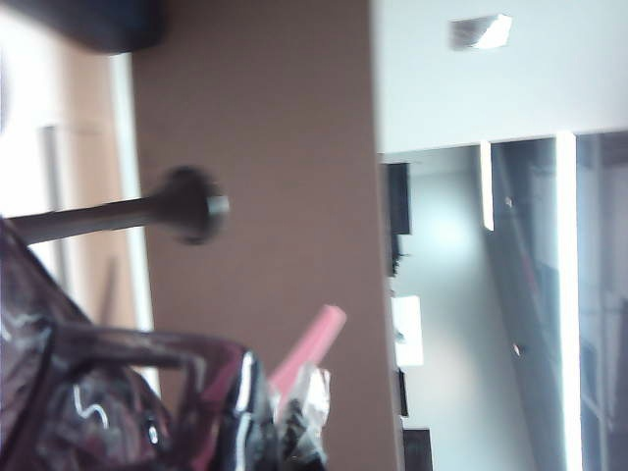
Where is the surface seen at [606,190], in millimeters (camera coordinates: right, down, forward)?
(2441, -367, 3811)

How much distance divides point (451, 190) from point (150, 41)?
175.21 inches

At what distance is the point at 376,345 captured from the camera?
54.9cm

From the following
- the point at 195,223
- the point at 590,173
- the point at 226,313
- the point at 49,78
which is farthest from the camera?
the point at 590,173

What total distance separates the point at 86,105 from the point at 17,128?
0.383 ft

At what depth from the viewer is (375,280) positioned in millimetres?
540

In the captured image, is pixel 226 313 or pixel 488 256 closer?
pixel 226 313

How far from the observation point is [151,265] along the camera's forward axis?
1.992 feet

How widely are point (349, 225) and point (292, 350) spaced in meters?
0.179

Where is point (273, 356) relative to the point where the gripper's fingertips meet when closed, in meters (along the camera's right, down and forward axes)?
(-0.051, 0.122, 0.484)

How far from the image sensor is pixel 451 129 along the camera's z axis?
2109 mm

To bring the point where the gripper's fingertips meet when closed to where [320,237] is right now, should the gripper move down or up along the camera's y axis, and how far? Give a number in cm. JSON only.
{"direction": "up", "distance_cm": 3.2}

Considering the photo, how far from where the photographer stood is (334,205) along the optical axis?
54.1 cm

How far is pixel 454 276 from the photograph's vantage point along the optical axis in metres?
4.740

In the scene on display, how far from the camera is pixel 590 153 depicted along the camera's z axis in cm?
390.1

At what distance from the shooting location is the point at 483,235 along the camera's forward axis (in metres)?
4.653

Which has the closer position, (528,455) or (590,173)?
(590,173)

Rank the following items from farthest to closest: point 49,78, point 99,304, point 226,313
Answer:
point 226,313
point 99,304
point 49,78

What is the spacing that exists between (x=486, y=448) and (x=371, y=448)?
16.432 ft

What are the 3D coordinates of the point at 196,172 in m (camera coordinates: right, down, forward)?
(-0.078, -0.039, 0.284)

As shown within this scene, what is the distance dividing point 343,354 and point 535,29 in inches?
75.63

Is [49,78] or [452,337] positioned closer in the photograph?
[49,78]

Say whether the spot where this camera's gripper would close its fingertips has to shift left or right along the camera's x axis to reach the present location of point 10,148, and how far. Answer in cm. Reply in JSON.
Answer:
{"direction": "left", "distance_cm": 28.1}

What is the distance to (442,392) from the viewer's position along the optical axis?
4.837m

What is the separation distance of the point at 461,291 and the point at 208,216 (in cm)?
476.4

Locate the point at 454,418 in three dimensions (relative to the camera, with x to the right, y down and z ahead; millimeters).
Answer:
(1457, 1989, 4834)

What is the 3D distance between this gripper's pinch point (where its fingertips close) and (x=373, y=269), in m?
0.450
